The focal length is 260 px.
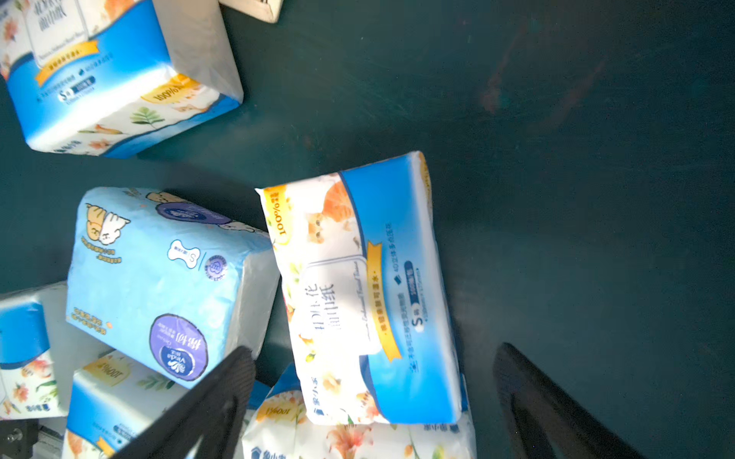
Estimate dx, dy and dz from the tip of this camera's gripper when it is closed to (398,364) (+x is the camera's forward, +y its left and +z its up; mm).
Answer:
(32, -15, -17)

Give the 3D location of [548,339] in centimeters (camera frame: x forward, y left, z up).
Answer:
(18.0, -12.6, -8.0)

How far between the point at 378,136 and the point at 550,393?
16.6 centimetres

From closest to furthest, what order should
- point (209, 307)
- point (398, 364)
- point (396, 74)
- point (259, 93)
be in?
1. point (398, 364)
2. point (209, 307)
3. point (396, 74)
4. point (259, 93)

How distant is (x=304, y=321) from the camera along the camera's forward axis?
0.447 ft

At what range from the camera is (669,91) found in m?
0.157

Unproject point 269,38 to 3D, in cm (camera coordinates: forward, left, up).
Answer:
(20.7, 7.9, 13.4)

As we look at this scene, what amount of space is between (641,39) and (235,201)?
305 millimetres

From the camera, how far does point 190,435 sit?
0.067 m

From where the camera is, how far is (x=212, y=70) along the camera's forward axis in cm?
17.8

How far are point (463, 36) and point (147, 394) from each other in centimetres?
31.9

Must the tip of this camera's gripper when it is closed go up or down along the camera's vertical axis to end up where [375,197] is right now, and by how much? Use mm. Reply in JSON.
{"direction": "up", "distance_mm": 60}

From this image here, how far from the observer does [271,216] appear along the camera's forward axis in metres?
0.136

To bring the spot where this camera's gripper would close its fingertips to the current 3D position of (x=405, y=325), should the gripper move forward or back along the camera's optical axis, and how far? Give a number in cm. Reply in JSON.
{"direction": "forward", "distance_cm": 2.9}

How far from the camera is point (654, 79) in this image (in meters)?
0.159

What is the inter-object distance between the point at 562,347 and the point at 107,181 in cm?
41.0

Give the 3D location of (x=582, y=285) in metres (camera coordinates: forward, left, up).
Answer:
(0.173, -0.145, -0.043)

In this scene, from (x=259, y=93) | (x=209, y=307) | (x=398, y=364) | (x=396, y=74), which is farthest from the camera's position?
(x=259, y=93)

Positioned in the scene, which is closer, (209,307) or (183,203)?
(209,307)

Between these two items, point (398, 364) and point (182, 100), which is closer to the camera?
point (398, 364)

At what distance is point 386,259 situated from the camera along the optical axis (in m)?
0.124

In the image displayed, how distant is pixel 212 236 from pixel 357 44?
164mm

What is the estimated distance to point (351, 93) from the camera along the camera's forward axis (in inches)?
7.73

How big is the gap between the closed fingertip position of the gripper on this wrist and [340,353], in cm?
4.2

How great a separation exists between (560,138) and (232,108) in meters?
0.244

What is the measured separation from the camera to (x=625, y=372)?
171mm

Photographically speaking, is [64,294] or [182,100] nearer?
[182,100]
